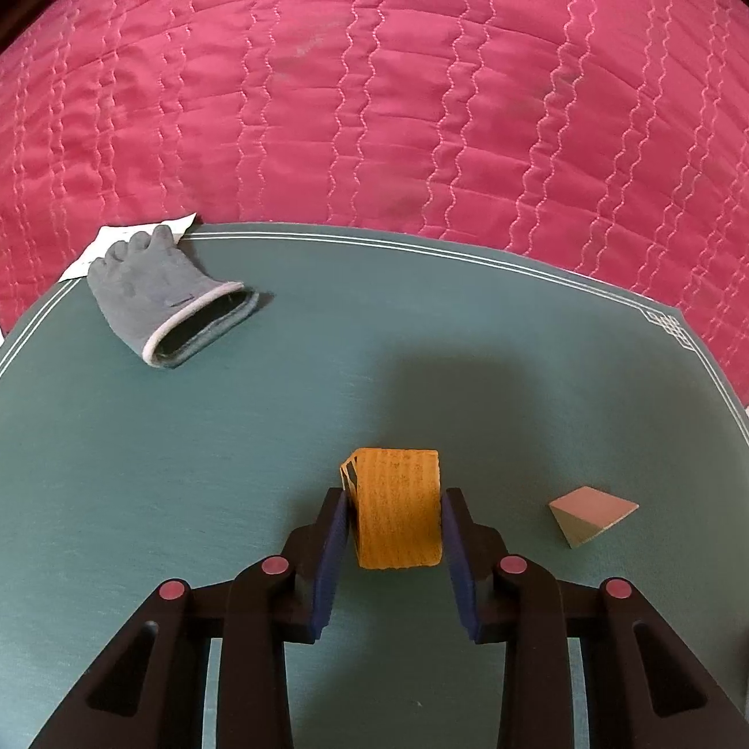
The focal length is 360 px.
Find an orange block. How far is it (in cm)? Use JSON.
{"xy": [393, 487], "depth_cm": 11.5}
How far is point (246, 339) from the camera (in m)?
0.207
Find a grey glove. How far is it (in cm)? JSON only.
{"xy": [163, 307], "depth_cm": 19.4}
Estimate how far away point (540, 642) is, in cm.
5.0
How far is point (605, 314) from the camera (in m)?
0.311
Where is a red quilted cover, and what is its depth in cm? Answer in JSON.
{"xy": [624, 154], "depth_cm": 25.9}
